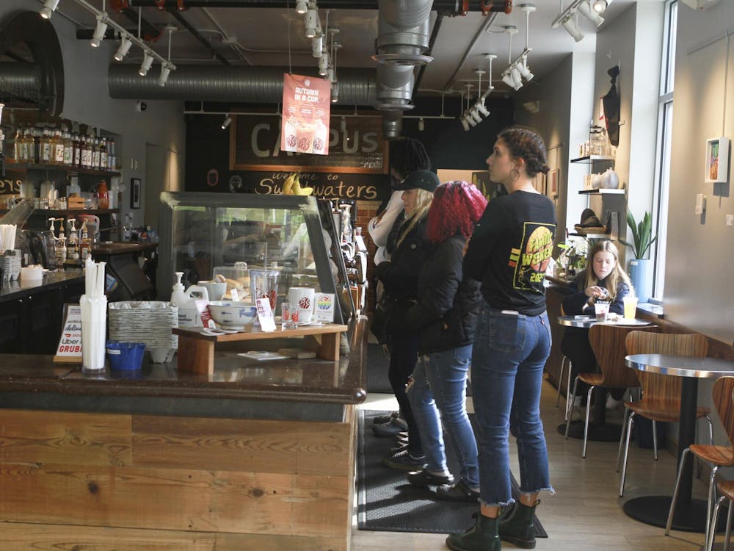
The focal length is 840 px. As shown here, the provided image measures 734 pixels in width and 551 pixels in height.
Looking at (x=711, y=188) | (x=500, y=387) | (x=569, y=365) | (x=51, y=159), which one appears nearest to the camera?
(x=500, y=387)

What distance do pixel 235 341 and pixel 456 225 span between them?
142cm

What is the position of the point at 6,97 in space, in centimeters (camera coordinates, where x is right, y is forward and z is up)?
(-343, 797, 169)

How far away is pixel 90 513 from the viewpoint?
8.23 ft

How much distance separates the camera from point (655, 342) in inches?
193

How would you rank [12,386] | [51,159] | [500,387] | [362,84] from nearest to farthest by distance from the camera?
[12,386], [500,387], [51,159], [362,84]

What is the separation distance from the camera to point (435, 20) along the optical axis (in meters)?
8.34

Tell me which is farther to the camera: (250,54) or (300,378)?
(250,54)

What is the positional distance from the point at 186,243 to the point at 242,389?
909 millimetres

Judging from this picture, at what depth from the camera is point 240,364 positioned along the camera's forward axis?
2.76m

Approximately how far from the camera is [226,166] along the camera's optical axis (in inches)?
571

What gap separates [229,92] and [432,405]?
23.5 ft

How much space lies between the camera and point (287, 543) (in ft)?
8.20

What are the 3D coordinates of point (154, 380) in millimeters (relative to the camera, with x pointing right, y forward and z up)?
(-630, 2486, -312)

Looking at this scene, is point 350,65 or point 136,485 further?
point 350,65

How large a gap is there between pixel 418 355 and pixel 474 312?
2.02ft

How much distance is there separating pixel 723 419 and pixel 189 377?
7.17 feet

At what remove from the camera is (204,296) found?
2.82 metres

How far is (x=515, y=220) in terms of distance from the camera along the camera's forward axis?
134 inches

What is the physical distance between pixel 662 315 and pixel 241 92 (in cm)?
648

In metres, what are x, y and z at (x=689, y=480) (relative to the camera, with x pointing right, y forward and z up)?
(1.65, 4.30, -1.05)

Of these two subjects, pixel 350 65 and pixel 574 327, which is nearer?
pixel 574 327

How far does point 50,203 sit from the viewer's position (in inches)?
331
